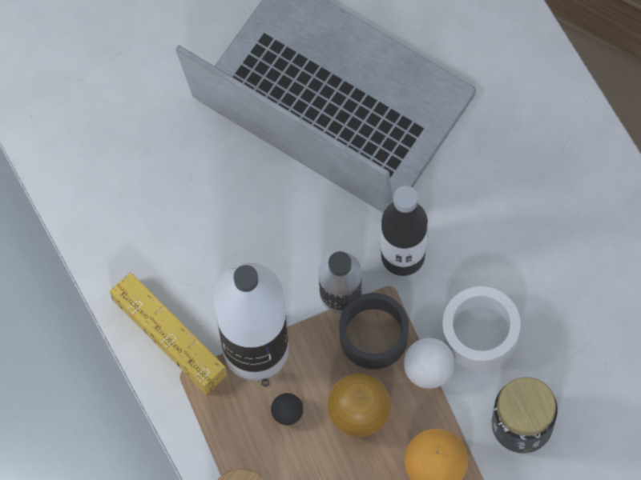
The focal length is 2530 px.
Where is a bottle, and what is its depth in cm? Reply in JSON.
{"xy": [404, 234], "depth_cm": 325.1}
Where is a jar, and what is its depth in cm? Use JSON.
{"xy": [524, 415], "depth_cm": 322.9}
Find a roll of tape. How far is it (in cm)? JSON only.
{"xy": [373, 304], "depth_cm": 336.1}
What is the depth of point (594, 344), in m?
3.361
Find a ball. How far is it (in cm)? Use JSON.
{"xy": [429, 363], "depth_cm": 328.7}
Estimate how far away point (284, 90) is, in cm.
347.2
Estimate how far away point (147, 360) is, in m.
3.364
